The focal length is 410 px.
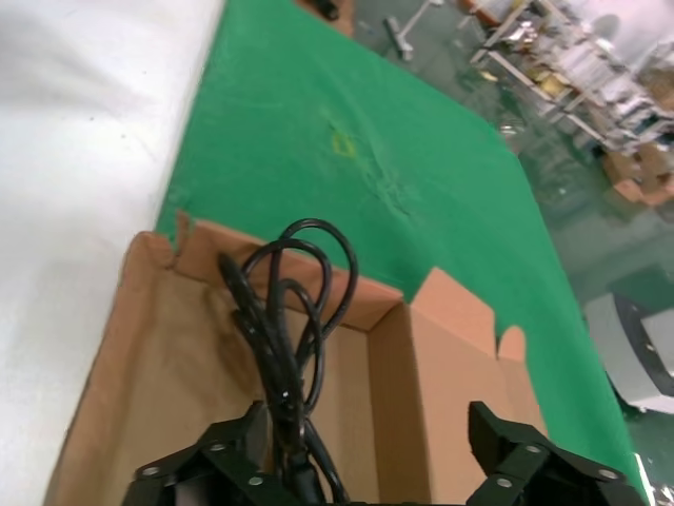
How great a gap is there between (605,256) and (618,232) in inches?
24.90

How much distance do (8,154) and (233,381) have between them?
221 mm

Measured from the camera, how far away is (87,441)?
0.189 m

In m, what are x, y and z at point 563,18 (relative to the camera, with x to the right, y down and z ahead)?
(1.965, -2.073, 3.568)

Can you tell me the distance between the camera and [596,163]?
433.6cm

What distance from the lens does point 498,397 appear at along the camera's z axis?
16.09 inches

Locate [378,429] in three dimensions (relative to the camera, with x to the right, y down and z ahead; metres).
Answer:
(0.030, 0.133, 0.314)

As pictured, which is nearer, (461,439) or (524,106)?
(461,439)

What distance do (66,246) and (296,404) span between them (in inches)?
7.27

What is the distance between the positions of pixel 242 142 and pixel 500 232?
396 mm

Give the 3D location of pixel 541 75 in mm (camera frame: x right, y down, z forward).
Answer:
(2004, -1781, 4044)

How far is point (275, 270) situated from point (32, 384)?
15.0cm

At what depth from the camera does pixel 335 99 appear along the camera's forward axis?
1.786ft

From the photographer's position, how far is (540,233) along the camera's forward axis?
686mm

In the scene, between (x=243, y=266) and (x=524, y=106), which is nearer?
(x=243, y=266)

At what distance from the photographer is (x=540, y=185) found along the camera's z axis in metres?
3.208

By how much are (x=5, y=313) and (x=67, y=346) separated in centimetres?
3.8

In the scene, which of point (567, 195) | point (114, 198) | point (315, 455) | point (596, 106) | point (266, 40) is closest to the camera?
point (315, 455)

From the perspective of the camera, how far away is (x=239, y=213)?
0.359 meters

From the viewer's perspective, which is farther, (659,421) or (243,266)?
(659,421)

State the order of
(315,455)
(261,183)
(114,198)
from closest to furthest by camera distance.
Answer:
(315,455) < (114,198) < (261,183)

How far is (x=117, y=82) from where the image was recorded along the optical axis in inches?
14.49

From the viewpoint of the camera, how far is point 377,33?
3074 millimetres
